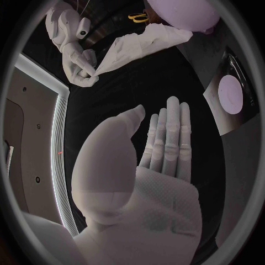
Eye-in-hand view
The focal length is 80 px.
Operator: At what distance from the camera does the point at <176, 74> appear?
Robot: approximately 498 millimetres
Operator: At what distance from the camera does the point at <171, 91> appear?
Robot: approximately 511 millimetres
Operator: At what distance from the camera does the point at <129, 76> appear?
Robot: approximately 666 millimetres
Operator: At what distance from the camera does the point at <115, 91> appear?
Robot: approximately 719 millimetres
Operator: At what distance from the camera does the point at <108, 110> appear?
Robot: approximately 724 millimetres
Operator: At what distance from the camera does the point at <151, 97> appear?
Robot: approximately 574 millimetres
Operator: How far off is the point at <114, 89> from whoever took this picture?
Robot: approximately 723 millimetres
